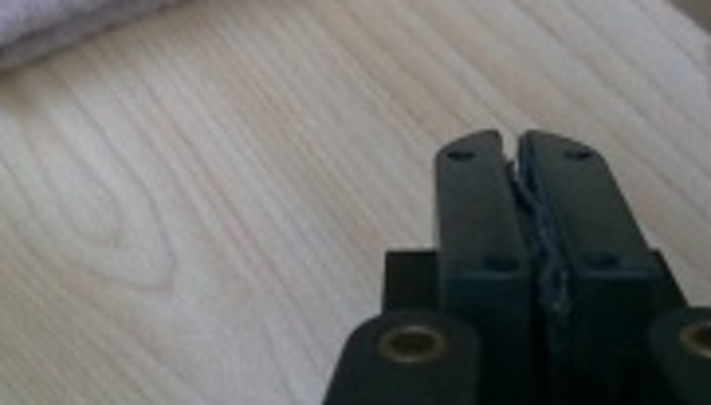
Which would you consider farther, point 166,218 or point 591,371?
point 166,218

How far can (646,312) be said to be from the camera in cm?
7.4

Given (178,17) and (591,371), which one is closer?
(591,371)

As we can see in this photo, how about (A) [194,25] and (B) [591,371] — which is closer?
(B) [591,371]

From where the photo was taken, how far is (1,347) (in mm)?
170

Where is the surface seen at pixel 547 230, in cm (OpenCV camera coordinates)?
(2.0, 0.3, 8.7)

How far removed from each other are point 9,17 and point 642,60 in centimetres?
11.4

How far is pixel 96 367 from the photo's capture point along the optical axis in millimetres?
166

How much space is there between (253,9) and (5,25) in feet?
0.143

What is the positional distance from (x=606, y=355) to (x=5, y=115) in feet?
0.448

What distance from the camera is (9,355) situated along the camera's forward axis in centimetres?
17.0

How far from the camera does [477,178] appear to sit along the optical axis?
0.095 metres

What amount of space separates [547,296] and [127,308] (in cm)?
10.5

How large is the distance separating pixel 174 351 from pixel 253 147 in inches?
1.59

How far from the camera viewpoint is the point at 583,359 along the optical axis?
2.98 inches

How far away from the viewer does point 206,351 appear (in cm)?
16.3

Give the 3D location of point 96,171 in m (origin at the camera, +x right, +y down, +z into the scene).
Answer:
(-0.049, -0.006, 0.169)

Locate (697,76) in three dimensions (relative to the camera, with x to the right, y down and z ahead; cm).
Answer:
(6.3, -2.3, 15.0)

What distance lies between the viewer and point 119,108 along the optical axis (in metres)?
0.169

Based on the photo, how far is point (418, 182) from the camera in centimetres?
15.8

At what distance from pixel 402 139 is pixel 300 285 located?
3.3cm
